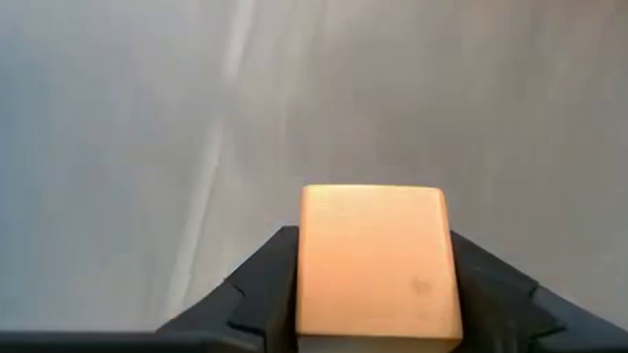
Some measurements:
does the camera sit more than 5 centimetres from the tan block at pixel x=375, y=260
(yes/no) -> yes
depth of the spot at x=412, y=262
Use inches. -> Maybe 3.2 inches.
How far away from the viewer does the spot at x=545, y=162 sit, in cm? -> Approximately 17.9 centimetres.
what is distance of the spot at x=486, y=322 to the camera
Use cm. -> 7.2 centimetres from the camera.
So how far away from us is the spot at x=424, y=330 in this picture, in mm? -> I'd estimate 76 millimetres.
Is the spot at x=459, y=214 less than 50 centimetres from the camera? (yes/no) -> yes
